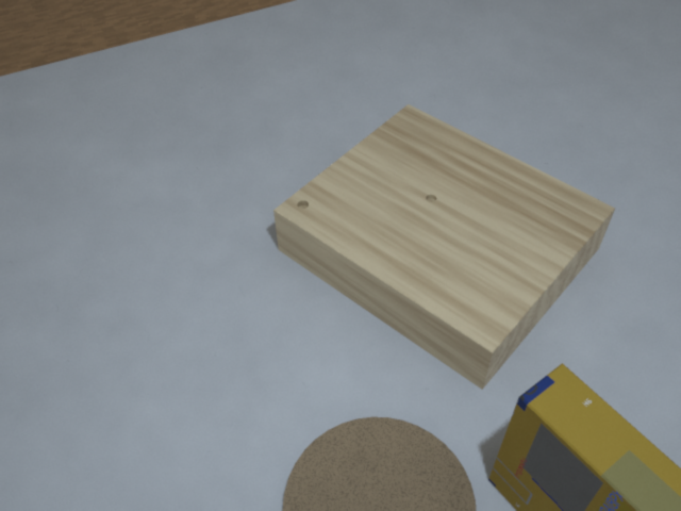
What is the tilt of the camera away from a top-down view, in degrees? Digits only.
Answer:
40
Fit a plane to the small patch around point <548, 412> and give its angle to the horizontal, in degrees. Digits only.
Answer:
1
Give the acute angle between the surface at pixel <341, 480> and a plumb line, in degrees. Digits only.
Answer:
90
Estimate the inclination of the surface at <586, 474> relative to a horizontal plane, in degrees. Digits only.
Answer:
90
